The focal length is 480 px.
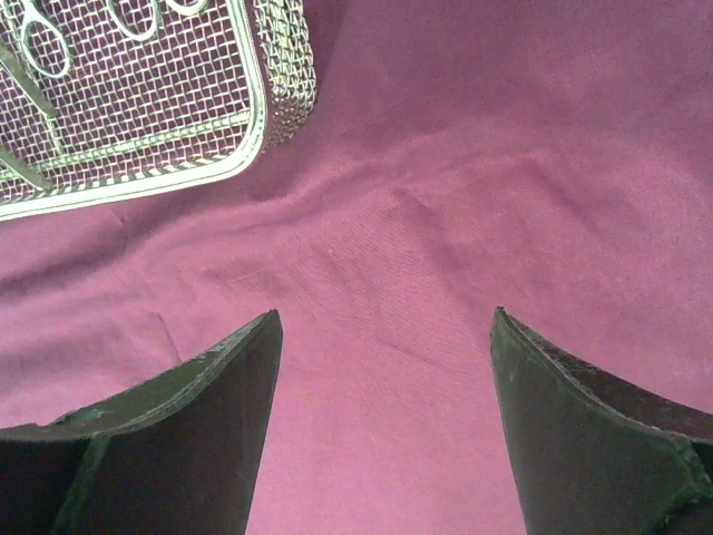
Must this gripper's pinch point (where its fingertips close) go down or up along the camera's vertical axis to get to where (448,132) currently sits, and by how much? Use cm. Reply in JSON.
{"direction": "up", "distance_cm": 7.6}

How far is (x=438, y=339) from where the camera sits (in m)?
0.242

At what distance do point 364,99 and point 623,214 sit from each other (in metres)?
0.122

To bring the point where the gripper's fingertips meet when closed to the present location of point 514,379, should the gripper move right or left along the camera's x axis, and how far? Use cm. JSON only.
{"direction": "right", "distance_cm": 3.1}

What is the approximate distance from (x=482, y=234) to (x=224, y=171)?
114mm

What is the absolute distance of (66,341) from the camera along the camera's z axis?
336mm

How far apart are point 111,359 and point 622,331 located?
1.005ft

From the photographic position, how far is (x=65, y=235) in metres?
0.303

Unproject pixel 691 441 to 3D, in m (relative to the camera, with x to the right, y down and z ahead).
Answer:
(0.037, 0.019, 0.050)

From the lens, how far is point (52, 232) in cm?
30.6

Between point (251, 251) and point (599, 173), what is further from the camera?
point (251, 251)

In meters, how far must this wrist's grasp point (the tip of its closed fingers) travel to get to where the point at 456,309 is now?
0.094

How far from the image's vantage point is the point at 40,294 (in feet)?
1.075

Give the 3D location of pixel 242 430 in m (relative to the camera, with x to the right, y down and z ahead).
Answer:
(-0.026, 0.037, 0.110)

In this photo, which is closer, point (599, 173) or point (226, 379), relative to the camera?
point (226, 379)

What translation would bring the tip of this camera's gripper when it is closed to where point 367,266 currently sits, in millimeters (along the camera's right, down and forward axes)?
(-3, -17, 94)

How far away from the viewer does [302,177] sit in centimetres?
23.6

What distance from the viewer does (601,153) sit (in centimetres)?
18.9

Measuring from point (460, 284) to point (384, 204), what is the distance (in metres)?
0.053

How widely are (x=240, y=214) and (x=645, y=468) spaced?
0.226m

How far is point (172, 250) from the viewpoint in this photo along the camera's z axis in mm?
279

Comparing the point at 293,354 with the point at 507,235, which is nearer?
the point at 507,235

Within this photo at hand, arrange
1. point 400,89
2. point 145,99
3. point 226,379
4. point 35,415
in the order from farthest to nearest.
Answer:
point 35,415
point 145,99
point 400,89
point 226,379

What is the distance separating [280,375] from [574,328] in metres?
0.164

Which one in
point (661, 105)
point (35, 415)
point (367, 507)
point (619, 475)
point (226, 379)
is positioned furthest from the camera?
point (35, 415)

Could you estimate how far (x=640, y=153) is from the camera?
0.602 feet

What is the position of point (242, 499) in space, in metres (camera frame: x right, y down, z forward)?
(-0.026, 0.053, 0.112)
